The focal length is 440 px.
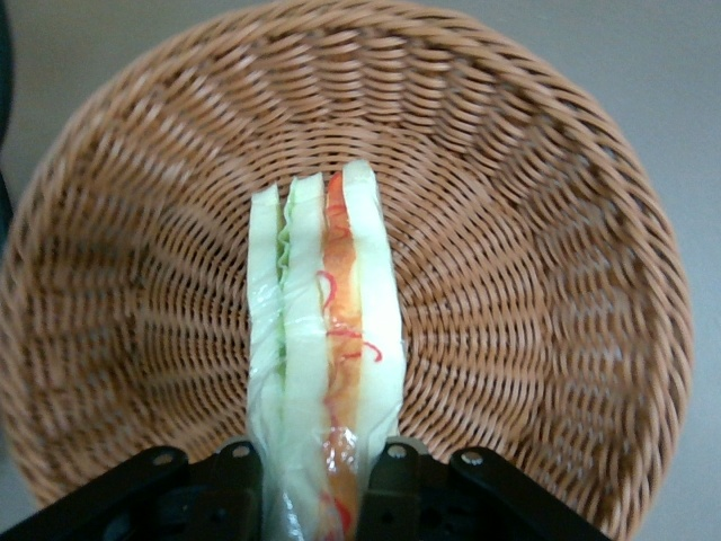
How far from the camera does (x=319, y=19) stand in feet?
0.573

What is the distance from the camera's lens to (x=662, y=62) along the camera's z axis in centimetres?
22.4

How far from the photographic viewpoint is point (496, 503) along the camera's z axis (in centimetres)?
9.7

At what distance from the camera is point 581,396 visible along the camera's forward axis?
20.2cm

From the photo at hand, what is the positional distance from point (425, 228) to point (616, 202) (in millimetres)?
83

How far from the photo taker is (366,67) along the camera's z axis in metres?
0.192

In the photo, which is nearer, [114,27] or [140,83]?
[140,83]

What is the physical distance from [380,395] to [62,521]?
78 mm

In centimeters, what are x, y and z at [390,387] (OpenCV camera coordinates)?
(0.8, 3.2, 12.8)

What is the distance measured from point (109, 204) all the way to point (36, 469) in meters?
0.122

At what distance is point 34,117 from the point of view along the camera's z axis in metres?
0.241

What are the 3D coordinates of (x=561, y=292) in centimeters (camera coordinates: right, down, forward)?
(9.5, 0.8, 21.0)

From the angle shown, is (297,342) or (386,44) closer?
(297,342)

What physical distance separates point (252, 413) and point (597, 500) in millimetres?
153

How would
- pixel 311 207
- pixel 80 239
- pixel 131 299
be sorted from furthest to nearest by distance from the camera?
1. pixel 131 299
2. pixel 80 239
3. pixel 311 207

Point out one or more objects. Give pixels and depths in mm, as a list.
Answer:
- sandwich [326, 371]: 126 mm
- basket [531, 227]: 212 mm

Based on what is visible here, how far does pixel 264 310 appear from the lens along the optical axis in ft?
0.464

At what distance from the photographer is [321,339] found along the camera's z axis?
0.130m
